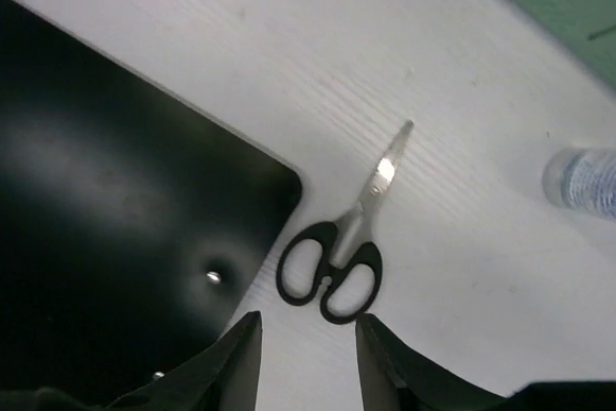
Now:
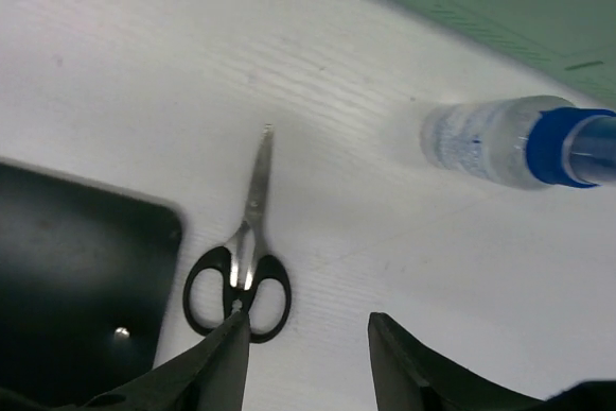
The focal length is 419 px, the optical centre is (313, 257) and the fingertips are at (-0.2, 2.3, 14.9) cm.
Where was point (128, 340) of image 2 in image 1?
[218, 286]
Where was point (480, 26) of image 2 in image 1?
out of view
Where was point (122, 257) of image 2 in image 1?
[235, 205]
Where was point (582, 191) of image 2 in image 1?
out of view
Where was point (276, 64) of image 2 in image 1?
[434, 70]
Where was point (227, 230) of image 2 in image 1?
[341, 209]
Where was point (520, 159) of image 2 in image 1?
out of view
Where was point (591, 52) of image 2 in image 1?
out of view
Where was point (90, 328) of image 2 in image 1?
[186, 265]
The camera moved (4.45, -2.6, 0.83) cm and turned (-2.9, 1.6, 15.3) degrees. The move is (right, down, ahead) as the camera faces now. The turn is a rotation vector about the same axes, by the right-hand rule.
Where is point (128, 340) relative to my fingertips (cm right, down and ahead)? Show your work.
Match in image 1: (218, 286)
Lens distortion: small
Without the rotation = (218, 286) rotated by (2.9, -1.6, -15.3) degrees = (214, 291)
Disparity in x = 214 - 128 = 86 px
Pixels from centre = 214 - 313 = -99 px
Depth = (focal length × move right - pixels from centre × move ahead) / disparity = (419 × 4.45 - (-99) × 0.83) / 86 = (1864.55 - (-82.17)) / 86 = 1946.72 / 86 = 22.6 cm
Right of the camera = (x - centre x) × depth / focal length = (128 - 313) × 22.6 / 419 = -10.0 cm
Down from the camera = (y - centre y) × depth / focal length = (340 - 257) × 22.6 / 419 = 4.5 cm
Offset = (right, down, depth) - fingertips = (-10.0, 4.5, 22.6) - (-0.2, 2.3, 14.9) = (-9.8, 2.2, 7.7) cm
Between the fingers? no
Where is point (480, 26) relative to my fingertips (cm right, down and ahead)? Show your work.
Match in image 1: out of view, so can't triangulate
Depth ≈ 18.3 cm
Right of the camera ≈ 7.4 cm
Down from the camera ≈ -10.3 cm
Offset = (right, down, depth) - fingertips = (7.4, -10.3, 18.3) - (-0.2, 2.3, 14.9) = (7.6, -12.6, 3.4) cm
Between the fingers? no
